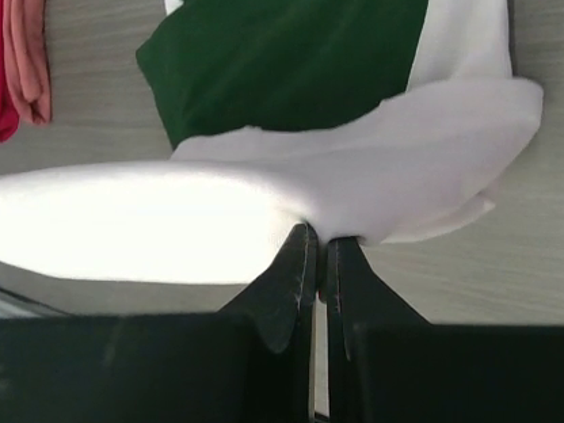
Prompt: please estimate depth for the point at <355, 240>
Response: It's 0.127 m away.

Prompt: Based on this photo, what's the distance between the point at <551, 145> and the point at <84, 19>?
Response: Somewhere around 0.415 m.

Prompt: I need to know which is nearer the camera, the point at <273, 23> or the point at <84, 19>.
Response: That's the point at <273, 23>.

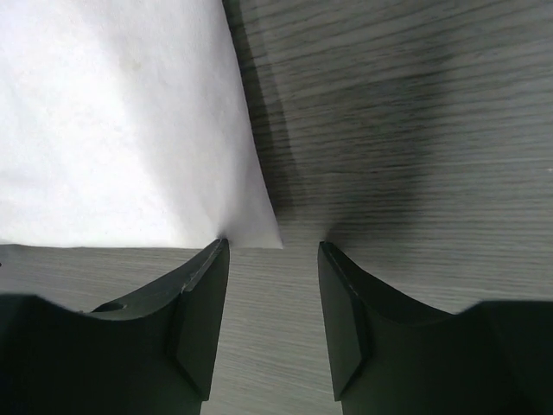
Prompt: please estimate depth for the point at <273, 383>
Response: It's 0.221 m away.

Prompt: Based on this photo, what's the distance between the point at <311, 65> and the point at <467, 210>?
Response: Somewhere around 0.075 m.

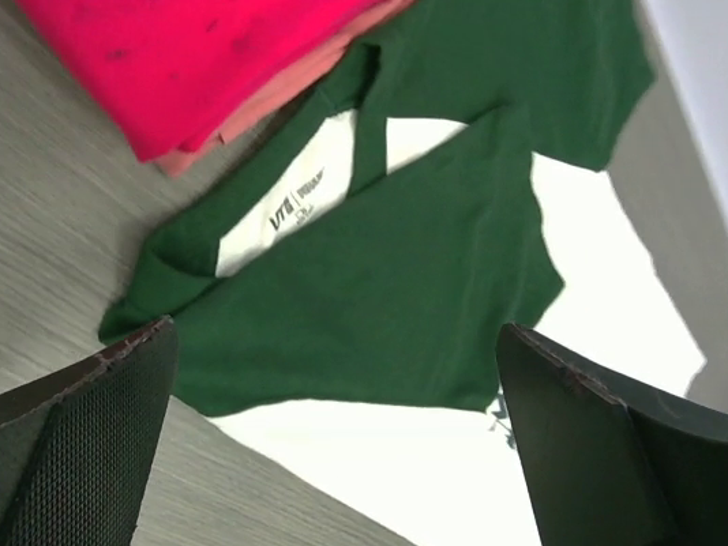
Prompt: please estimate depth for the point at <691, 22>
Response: It's 0.559 m away.

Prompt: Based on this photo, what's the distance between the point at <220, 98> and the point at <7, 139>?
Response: Somewhere around 0.092 m.

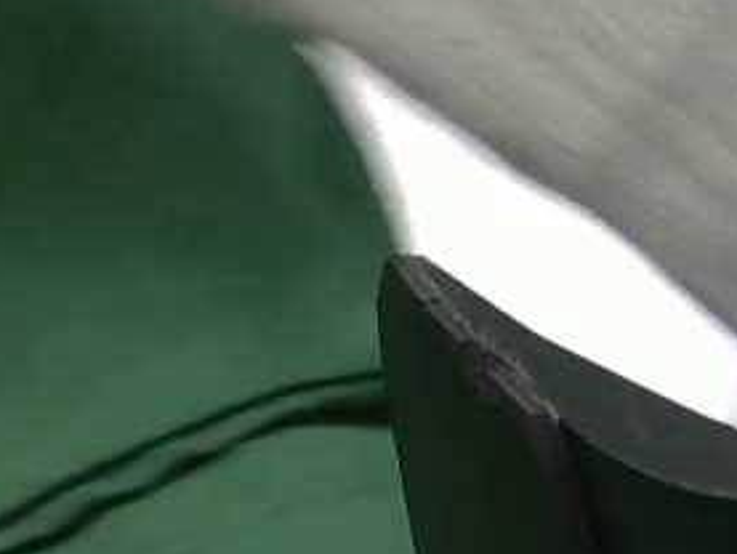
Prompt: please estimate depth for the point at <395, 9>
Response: It's 0.174 m away.

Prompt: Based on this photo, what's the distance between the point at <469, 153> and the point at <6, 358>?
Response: Somewhere around 0.088 m.

